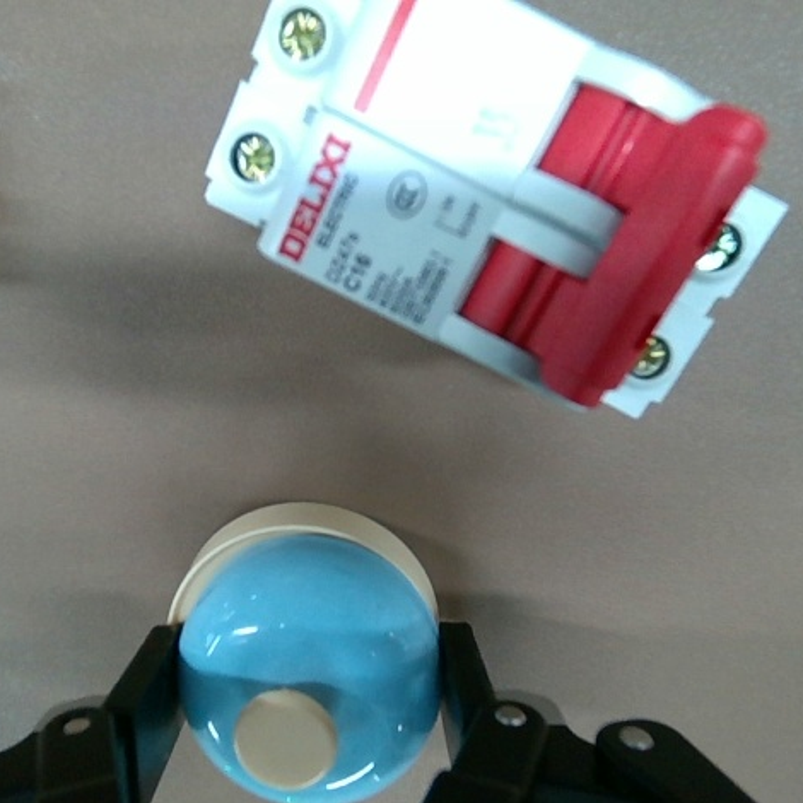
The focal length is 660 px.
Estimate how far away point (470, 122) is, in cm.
7.0
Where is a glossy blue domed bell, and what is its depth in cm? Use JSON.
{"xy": [308, 663], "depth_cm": 12.6}
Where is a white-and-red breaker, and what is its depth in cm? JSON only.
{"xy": [496, 200], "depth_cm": 7.2}
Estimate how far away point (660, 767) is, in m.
0.10
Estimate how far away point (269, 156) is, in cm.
9.6
